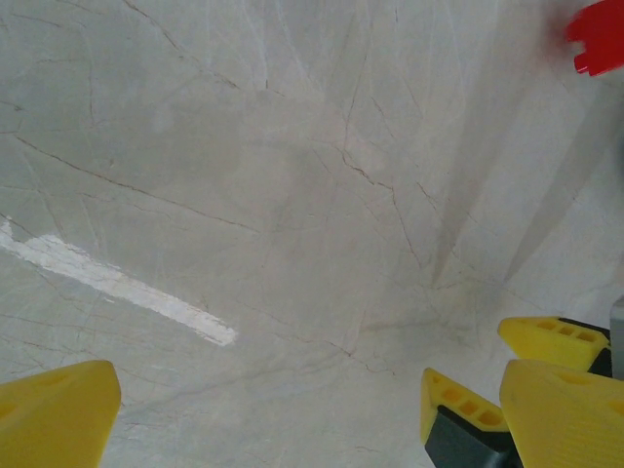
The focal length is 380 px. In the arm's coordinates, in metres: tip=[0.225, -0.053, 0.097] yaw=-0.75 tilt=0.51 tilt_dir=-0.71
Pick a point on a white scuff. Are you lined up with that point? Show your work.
White scuff: pixel (117, 283)
Spot straight below the gripper: (210, 246)
Gap right in the picture ≈ -0.036 m
Gap up in the picture ≈ -0.008 m
Picture right, in the arm's axes = (cos(yaw), sin(yaw)) = (cos(-0.75), sin(-0.75)) = (0.732, -0.682)
Picture up, in the arm's axes = (-sin(yaw), cos(yaw)) = (0.682, 0.732)
Move = gap right * picture right + gap up * picture up = -0.036 * (0.732, -0.682) + (-0.008) * (0.682, 0.732) = (-0.032, 0.019) m
New position = tip + move = (0.225, -0.053) + (-0.032, 0.019) = (0.193, -0.034) m
Length of the move = sqrt((-0.032)^2 + 0.019^2) = 0.037 m
Lined up (within 0.02 m)? 0.037 >= 0.02, so no
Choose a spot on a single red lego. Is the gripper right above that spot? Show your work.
Single red lego: pixel (597, 39)
Spot straight below the gripper: (210, 246)
Gap right in the picture ≈ 0.195 m
Gap up in the picture ≈ 0.079 m
Picture right, in the arm's axes = (cos(yaw), sin(yaw)) = (cos(-0.75), sin(-0.75)) = (0.732, -0.682)
Picture up, in the arm's axes = (-sin(yaw), cos(yaw)) = (0.682, 0.732)
Move = gap right * picture right + gap up * picture up = 0.195 * (0.732, -0.682) + 0.079 * (0.682, 0.732) = (0.197, -0.075) m
New position = tip + move = (0.225, -0.053) + (0.197, -0.075) = (0.422, -0.128) m
Length of the move = sqrt(0.197^2 + (-0.075)^2) = 0.211 m
Lined up (within 0.02 m)? 0.211 >= 0.02, so no
